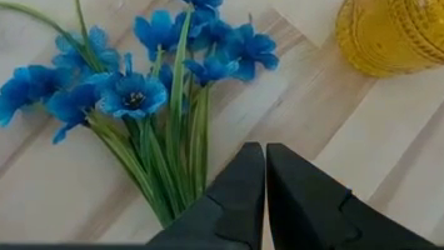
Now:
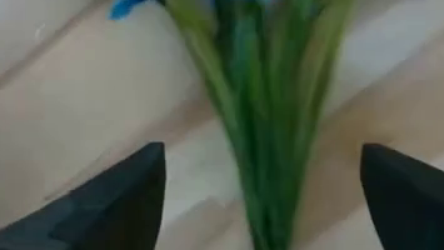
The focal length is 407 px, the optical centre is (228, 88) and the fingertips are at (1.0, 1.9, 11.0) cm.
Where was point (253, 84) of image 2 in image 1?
[159, 164]
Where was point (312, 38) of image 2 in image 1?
[192, 126]
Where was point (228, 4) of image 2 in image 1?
[132, 121]
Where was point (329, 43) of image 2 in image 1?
[203, 127]
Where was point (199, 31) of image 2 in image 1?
[115, 138]
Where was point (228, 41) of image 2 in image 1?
[136, 142]
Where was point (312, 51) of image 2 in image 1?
[193, 135]
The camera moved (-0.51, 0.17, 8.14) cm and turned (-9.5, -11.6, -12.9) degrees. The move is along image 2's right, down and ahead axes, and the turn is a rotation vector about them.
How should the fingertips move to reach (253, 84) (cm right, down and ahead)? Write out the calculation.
In image 1: (159, 164)
Lens distortion: small
Corrected for the turn = (159, 164) rotated by (9.5, 11.6, 12.9) degrees = (235, 88)
Shift in x = 235 − 253 = -18 px
Pixels from centre = 235 − 228 = 7 px
Depth = (focal length × move right − pixels from centre × move ahead) / shift = (407 × (-0.51) − 7 × 8.14) / (-18) = (-207.57 − 56.98) / (-18) = -264.55 / (-18) = 14.7 cm
Right of the camera = (x − centre x) × depth / focal length = (253 − 228) × 14.7 / 407 = 0.9 cm
Down from the camera = (y − centre y) × depth / focal length = (84 − 88) × 14.7 / 407 = -0.1 cm
Offset = (right, down, depth) − fingertips = (0.9, -0.1, 14.7) − (1.0, 1.9, 11.0) = (-0.1, -2.0, 3.7) cm
Between the fingers? no
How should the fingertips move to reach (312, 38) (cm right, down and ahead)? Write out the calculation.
In image 1: (192, 126)
Lens distortion: small
Corrected for the turn = (192, 126) rotated by (9.5, 11.6, 12.9) degrees = (274, 59)
Shift in x = 274 − 312 = -38 px
Pixels from centre = 274 − 228 = 46 px
Depth = (focal length × move right − pixels from centre × move ahead) / shift = (407 × (-0.51) − 46 × 8.14) / (-38) = (-207.57 − 374.44) / (-38) = -582.01 / (-38) = 15.3 cm
Right of the camera = (x − centre x) × depth / focal length = (312 − 228) × 15.3 / 407 = 3.2 cm
Down from the camera = (y − centre y) × depth / focal length = (38 − 88) × 15.3 / 407 = -1.9 cm
Offset = (right, down, depth) − fingertips = (3.2, -1.9, 15.3) − (1.0, 1.9, 11.0) = (2.2, -3.8, 4.3) cm
Between the fingers? no
